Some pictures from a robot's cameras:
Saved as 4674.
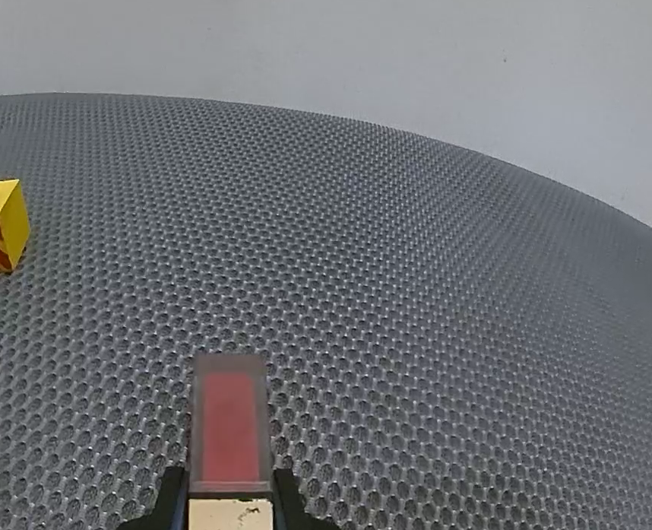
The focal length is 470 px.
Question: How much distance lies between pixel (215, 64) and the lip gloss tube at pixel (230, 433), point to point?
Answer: about 12.2 in

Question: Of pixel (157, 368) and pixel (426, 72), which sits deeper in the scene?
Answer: pixel (426, 72)

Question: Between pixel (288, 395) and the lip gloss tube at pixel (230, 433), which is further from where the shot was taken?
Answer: pixel (288, 395)

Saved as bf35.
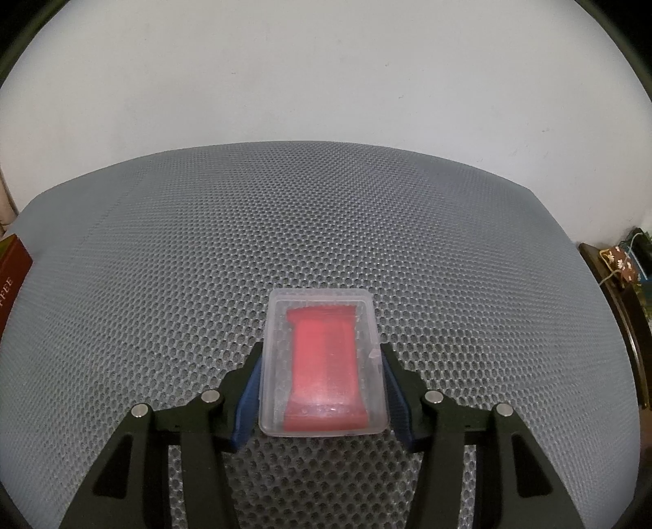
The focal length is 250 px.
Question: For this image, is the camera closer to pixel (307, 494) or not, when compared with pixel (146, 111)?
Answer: yes

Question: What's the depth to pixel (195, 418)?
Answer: about 2.4 in

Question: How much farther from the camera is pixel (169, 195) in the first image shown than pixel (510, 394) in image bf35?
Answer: 3.6 in

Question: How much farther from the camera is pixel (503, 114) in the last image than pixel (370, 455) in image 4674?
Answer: 6.9 in

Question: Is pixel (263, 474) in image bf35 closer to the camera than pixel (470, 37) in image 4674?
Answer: yes

